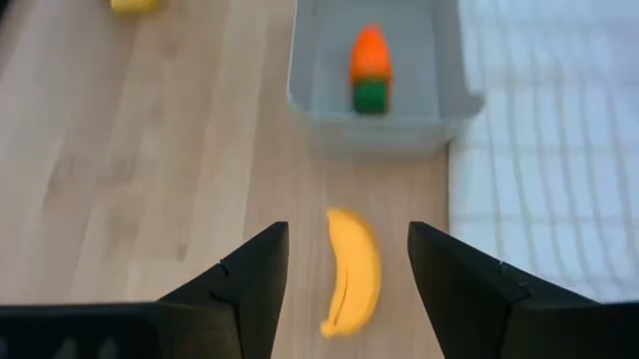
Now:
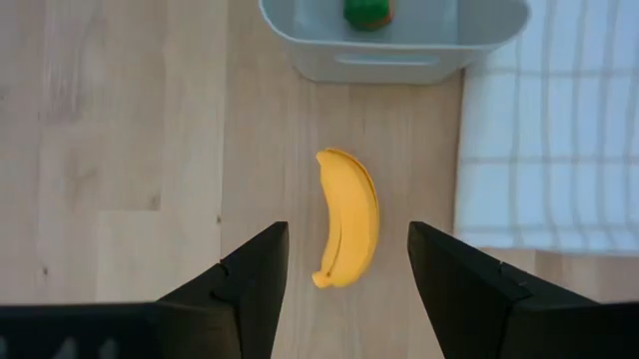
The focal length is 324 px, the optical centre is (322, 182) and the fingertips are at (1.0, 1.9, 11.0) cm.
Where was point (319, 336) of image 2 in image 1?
out of view
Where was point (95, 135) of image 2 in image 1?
[139, 194]
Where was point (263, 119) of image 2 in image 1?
[281, 185]
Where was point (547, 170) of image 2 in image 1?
[528, 228]
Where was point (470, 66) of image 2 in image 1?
[453, 141]
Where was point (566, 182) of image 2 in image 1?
[548, 239]
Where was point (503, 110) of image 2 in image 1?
[483, 177]
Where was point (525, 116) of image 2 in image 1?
[502, 182]
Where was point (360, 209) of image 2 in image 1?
[364, 258]
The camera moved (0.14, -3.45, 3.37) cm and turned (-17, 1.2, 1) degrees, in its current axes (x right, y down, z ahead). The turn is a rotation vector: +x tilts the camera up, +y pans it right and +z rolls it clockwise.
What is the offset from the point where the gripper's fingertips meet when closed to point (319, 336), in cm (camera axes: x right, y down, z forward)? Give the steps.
In image 1: out of view, so can't triangulate
Depth by eye ~ 23.7 cm
Right of the camera = (x - centre x) * depth / focal length = (319 - 322) * 23.7 / 324 = -0.2 cm
Down from the camera = (y - centre y) * depth / focal length = (336 - 182) * 23.7 / 324 = 11.3 cm
From the fingertips = (right, down, depth) - fingertips = (-0.2, 11.3, 23.7) - (1.0, 1.9, 11.0) = (-1.2, 9.4, 12.7) cm
Between the fingers? no
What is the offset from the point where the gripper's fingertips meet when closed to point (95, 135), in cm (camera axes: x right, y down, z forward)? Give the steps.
In image 1: (139, 194)
Lens distortion: small
Without the rotation = (139, 194) rotated by (17, -1.2, -1) degrees = (123, 99)
Disparity in y = 99 - 135 = -36 px
Pixels from centre = 99 - 182 = -83 px
Depth = (focal length * move down - pixels from centre * move ahead) / disparity = (324 * (-3.45) - (-83) * 3.37) / (-36) = (-1117.8 - (-279.71)) / (-36) = -838.09 / (-36) = 23.3 cm
Right of the camera ~ -16.5 cm
Down from the camera ~ -3.5 cm
From the fingertips = (right, down, depth) - fingertips = (-16.5, -3.5, 23.3) - (1.0, 1.9, 11.0) = (-17.5, -5.4, 12.3) cm
Between the fingers? no
